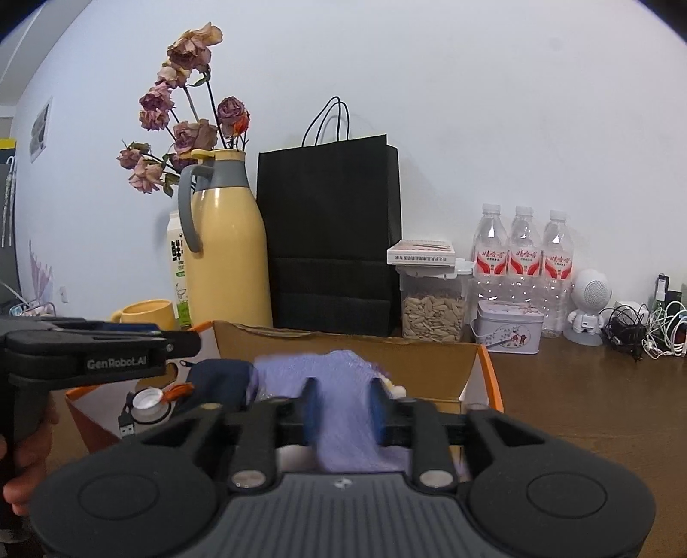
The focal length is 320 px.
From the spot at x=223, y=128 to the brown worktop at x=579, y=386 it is 666 mm.
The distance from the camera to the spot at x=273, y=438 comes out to 74 mm.
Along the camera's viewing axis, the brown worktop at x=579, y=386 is 322 mm out.
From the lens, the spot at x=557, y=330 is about 490 mm away.
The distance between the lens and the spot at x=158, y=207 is 772 mm.
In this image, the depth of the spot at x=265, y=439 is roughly 72 mm.
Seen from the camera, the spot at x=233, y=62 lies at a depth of 578 mm.
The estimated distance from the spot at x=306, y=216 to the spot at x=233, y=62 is 502 mm.
